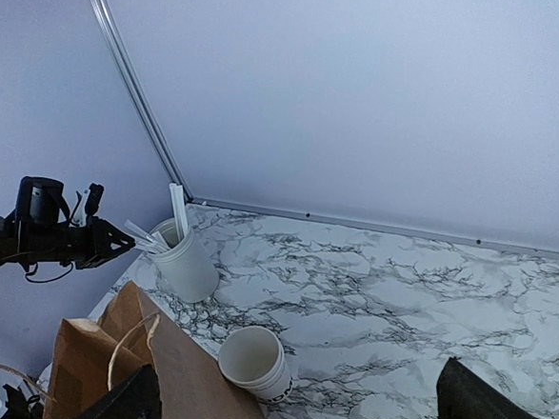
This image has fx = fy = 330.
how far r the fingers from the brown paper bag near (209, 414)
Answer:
8.8 in
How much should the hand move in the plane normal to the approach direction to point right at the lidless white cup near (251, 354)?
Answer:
left: 2.5 in, down: 11.2 in
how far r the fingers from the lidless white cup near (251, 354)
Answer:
15.3 in
